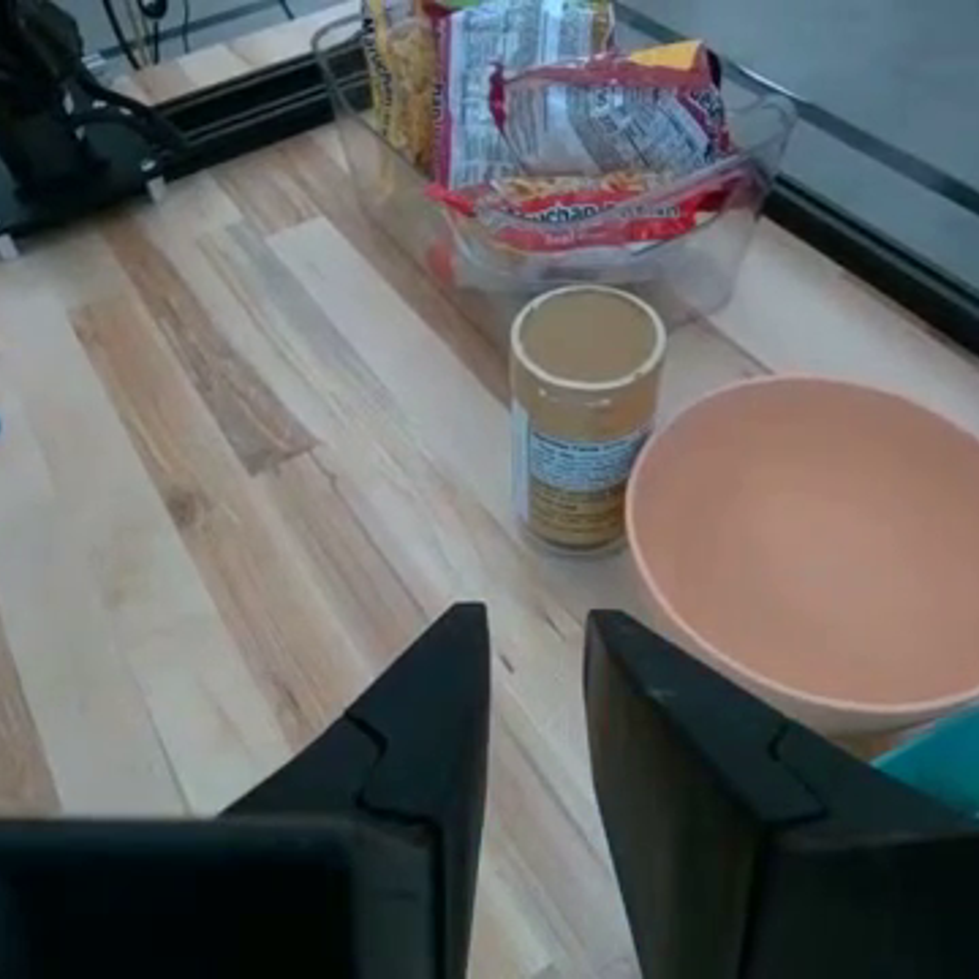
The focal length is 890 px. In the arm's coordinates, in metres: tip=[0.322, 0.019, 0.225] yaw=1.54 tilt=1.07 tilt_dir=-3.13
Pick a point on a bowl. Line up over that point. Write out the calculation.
Bowl: at (847, 553)
Going straight down, the gripper lands: below the picture
Offset right in the picture ≈ 0.137 m
Offset up in the picture ≈ 0.168 m
Picture right, in the arm's axes = (cos(yaw), sin(yaw)) = (cos(1.54), sin(1.54)) = (0.031, 1.000)
Picture up, in the arm's axes = (-sin(yaw), cos(yaw)) = (-1.000, 0.031)
Move = offset right · picture right + offset up · picture up = 0.137 · (0.031, 1.000) + 0.168 · (-1.000, 0.031) = (-0.164, 0.142) m
Goal = tip + move = (0.322, 0.019) + (-0.164, 0.142) = (0.158, 0.161) m
Length of the move = √((-0.164)² + 0.142²) = 0.217 m
Lined up to begin with (within 0.02 m)? 0.217 ≥ 0.02, so no
